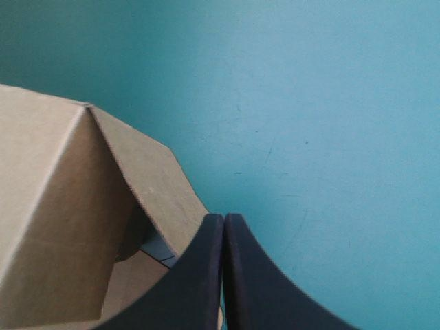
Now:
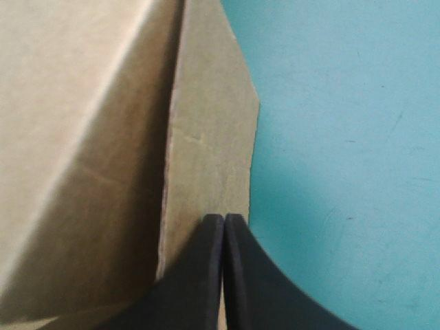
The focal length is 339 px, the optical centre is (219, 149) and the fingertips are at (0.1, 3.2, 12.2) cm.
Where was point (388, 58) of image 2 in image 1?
[259, 110]
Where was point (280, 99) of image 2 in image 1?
[184, 146]
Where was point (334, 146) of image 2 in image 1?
[226, 178]
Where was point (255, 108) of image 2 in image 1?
[171, 155]
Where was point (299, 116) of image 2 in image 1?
[200, 158]
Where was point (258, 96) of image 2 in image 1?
[168, 147]
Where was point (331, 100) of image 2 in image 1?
[221, 144]
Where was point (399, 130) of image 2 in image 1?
[270, 162]
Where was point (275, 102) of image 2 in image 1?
[181, 148]
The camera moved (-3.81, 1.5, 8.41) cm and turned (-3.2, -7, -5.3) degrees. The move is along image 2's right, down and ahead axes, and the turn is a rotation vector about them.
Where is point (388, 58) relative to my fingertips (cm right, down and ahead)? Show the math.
Same point in image 1: (259, 110)
Lens distortion: small
Corrected for the turn = (259, 110) rotated by (3.2, 7, 5.3) degrees = (307, 95)
Shift in x = 307 - 388 = -81 px
Pixels from centre = 307 - 219 = 88 px
Depth = (focal length × move right - pixels from centre × move ahead) / shift = (339 × (-3.81) - 88 × 8.41) / (-81) = (-1291.59 - 740.08) / (-81) = -2031.67 / (-81) = 25.1 cm
Right of the camera = (x - centre x) × depth / focal length = (388 - 219) × 25.1 / 339 = 12.5 cm
Down from the camera = (y - centre y) × depth / focal length = (58 - 149) × 25.1 / 339 = -6.7 cm
Offset = (right, down, depth) - fingertips = (12.5, -6.7, 25.1) - (0.1, 3.2, 12.2) = (12.4, -9.9, 12.9) cm
Would closing now pinch that exact spot? no
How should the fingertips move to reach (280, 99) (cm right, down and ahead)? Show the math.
Same point in image 1: (184, 146)
Lens distortion: small
Corrected for the turn = (184, 146) rotated by (3.2, 7, 5.3) degrees = (227, 126)
Shift in x = 227 - 280 = -53 px
Pixels from centre = 227 - 219 = 8 px
Depth = (focal length × move right - pixels from centre × move ahead) / shift = (339 × (-3.81) - 8 × 8.41) / (-53) = (-1291.59 - 67.28) / (-53) = -1358.87 / (-53) = 25.6 cm
Right of the camera = (x - centre x) × depth / focal length = (280 - 219) × 25.6 / 339 = 4.6 cm
Down from the camera = (y - centre y) × depth / focal length = (99 - 149) × 25.6 / 339 = -3.8 cm
Offset = (right, down, depth) - fingertips = (4.6, -3.8, 25.6) - (0.1, 3.2, 12.2) = (4.5, -7.0, 13.4) cm
Would closing now pinch that exact spot? no
